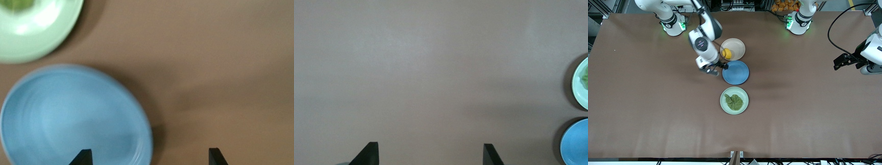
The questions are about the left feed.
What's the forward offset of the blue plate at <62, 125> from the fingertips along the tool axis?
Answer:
It's 4.5 in.
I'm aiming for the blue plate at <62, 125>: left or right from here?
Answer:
Left, I think.
